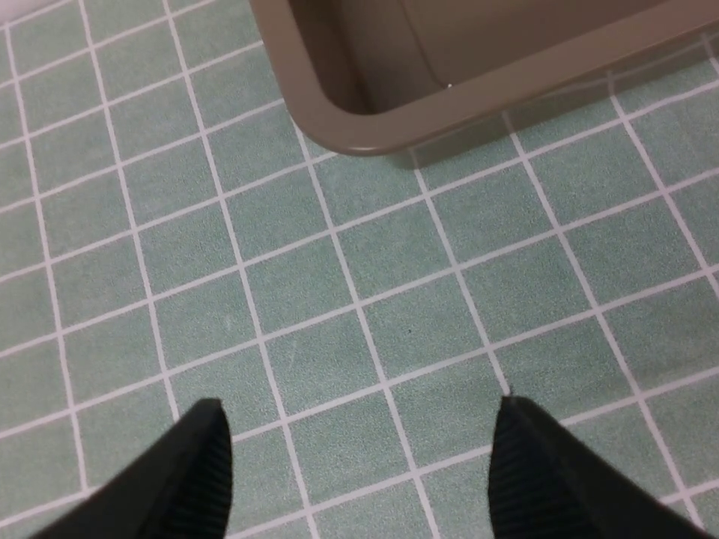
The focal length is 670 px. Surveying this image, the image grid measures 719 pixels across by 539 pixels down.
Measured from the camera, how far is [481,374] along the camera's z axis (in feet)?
0.94

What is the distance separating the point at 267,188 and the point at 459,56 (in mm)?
114

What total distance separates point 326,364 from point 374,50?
0.16 m

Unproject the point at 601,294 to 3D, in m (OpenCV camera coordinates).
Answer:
(0.102, 0.011, 0.289)

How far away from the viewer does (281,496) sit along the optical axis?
0.28 metres

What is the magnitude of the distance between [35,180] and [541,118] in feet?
0.85

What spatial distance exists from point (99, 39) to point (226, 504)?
0.34 m

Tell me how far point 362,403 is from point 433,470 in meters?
0.04

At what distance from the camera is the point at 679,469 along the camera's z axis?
0.866 feet

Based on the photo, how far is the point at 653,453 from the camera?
10.52 inches

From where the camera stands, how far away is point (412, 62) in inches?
13.25

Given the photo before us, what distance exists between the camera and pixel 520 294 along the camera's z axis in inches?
11.61

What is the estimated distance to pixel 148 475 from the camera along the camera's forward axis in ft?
0.29

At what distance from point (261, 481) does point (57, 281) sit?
14.7 cm

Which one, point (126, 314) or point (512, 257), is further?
point (126, 314)

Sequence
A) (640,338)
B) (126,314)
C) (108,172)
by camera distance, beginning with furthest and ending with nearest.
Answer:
(108,172), (126,314), (640,338)

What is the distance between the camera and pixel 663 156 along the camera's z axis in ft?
1.00

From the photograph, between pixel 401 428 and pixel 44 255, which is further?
pixel 44 255

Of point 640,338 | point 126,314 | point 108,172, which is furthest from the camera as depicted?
point 108,172

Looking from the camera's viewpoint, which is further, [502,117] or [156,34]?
[156,34]

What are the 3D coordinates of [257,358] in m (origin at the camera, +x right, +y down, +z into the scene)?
(-0.047, 0.041, 0.306)

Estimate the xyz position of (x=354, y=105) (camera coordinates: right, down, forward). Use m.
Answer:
(-0.002, -0.072, 0.297)

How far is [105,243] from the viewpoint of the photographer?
0.34 meters
